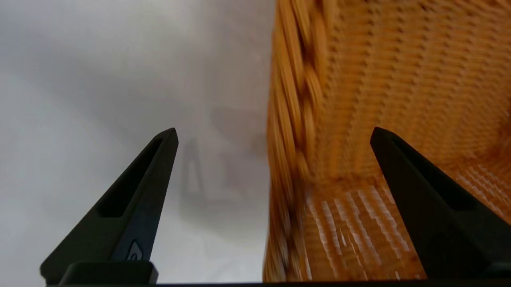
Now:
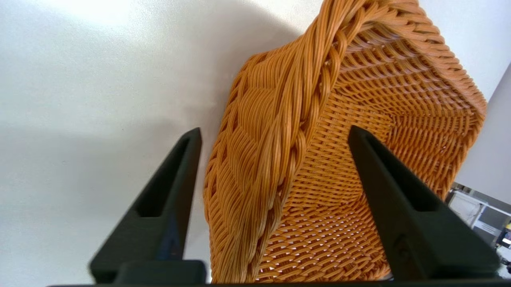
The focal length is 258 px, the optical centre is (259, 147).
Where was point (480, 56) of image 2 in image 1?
out of view
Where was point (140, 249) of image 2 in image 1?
on the gripper
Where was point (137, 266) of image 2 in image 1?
on the gripper
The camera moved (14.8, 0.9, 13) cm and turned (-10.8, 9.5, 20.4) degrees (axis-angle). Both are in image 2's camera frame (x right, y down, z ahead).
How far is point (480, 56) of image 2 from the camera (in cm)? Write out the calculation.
Match in image 1: out of view, so can't triangulate
Depth ~ 45.4 cm
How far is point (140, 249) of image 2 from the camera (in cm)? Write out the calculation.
Match in image 1: it moves with the camera, so can't triangulate
Depth ~ 6.4 cm
